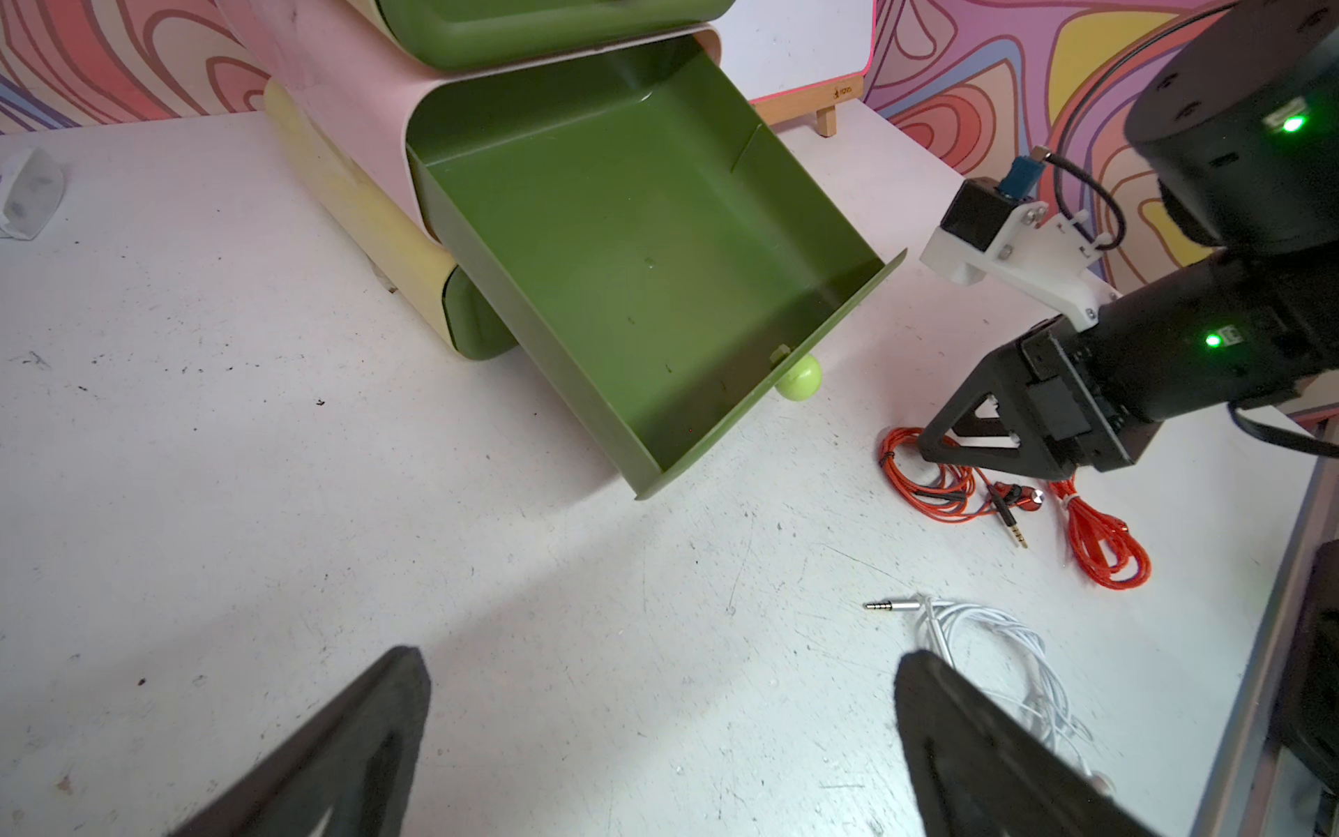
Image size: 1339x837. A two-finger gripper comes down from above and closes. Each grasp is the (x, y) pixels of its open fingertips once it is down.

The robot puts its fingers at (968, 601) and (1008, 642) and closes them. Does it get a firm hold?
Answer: No

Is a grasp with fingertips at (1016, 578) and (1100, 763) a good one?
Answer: No

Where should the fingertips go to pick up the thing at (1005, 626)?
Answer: [[967, 582], [1047, 774]]

